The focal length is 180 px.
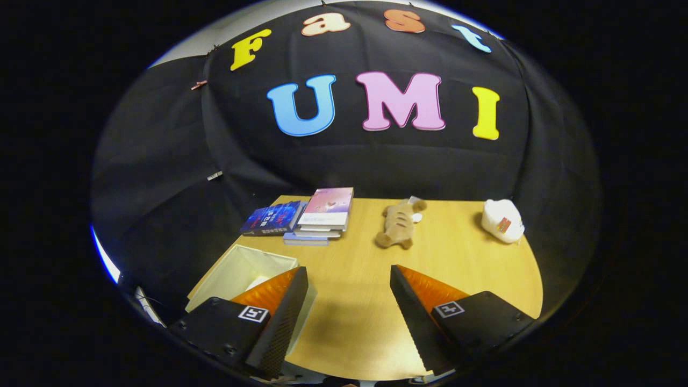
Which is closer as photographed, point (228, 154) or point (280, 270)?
point (280, 270)

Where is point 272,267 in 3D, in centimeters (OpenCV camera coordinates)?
(-18.4, 18.4, 36.5)

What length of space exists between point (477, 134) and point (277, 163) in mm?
989

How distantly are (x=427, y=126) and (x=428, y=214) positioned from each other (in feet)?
1.338

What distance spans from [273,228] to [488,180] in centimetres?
99.2

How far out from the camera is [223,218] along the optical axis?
87.3 cm

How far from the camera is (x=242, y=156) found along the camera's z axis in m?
0.867

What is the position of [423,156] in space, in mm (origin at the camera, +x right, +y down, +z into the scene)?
(316, -216, 684)

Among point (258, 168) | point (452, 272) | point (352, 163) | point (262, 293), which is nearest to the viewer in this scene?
point (262, 293)

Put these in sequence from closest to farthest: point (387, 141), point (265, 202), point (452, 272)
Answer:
point (452, 272) → point (387, 141) → point (265, 202)

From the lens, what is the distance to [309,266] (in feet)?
1.630

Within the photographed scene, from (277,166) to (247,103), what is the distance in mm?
447

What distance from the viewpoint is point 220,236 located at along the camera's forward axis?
83.5 centimetres

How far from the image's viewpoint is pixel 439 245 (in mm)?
494

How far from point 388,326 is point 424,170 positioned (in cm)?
68.8

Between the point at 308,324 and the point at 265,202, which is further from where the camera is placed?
the point at 265,202

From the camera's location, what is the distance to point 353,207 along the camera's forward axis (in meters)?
0.763

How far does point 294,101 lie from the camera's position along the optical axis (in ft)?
2.106

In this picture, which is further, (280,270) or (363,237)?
(363,237)

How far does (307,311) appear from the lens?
34.9cm

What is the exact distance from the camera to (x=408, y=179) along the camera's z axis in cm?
76.3

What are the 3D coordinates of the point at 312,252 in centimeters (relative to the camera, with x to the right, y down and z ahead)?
(-12.0, 19.6, 54.8)

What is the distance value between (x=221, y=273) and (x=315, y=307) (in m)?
0.253
